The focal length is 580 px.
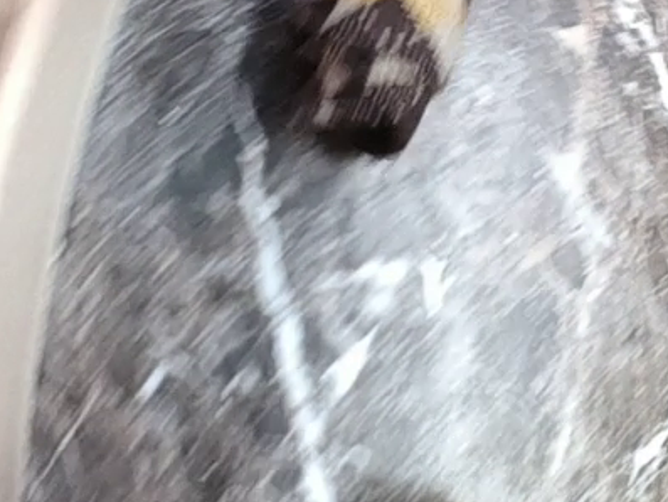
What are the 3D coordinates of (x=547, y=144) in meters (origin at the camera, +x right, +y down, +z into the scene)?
(0.073, -0.036, 0.187)

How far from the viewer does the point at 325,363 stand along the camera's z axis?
16.4cm

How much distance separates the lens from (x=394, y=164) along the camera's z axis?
17.4 centimetres

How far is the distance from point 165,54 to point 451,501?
6.42 inches

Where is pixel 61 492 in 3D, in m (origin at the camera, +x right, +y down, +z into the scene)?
(-0.078, 0.070, 0.143)

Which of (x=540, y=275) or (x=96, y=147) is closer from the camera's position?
(x=96, y=147)

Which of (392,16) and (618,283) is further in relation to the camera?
(618,283)

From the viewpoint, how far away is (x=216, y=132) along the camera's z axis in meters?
0.164

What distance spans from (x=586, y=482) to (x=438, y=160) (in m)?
0.122

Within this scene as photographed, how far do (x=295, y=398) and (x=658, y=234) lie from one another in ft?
0.477

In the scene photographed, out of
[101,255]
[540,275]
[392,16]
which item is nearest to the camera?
[392,16]

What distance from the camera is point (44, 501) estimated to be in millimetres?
142

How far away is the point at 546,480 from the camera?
17.5 centimetres

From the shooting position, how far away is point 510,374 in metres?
0.175

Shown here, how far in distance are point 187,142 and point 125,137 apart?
1.8cm

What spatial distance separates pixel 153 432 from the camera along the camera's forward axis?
151 mm

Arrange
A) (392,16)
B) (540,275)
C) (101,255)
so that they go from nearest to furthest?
(392,16), (101,255), (540,275)

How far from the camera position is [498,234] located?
0.179 m

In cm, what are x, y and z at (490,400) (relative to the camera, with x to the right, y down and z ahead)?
(4.9, 4.6, 17.3)

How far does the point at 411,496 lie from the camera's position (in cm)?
16.5

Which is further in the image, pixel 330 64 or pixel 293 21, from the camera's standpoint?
pixel 293 21

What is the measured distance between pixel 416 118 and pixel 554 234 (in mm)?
71

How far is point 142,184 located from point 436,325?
9.6cm
